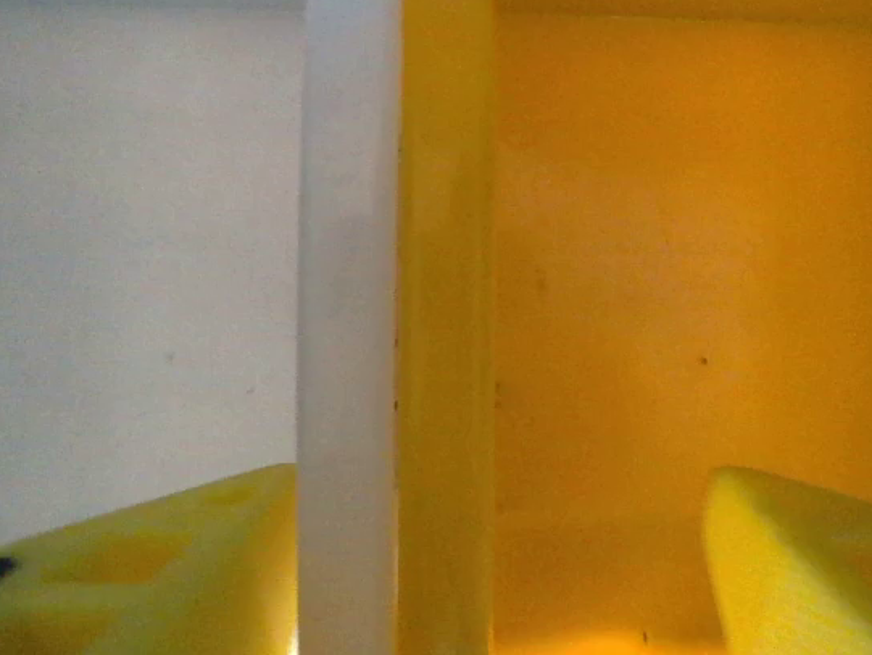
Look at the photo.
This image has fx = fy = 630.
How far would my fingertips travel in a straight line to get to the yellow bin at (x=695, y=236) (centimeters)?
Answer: 7.7 cm.
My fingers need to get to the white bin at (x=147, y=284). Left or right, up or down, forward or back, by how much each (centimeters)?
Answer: 8.2 cm to the left, 0.6 cm up and 5.4 cm forward.
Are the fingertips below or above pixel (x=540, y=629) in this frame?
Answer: Above.
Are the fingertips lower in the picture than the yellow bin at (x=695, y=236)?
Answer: Yes.
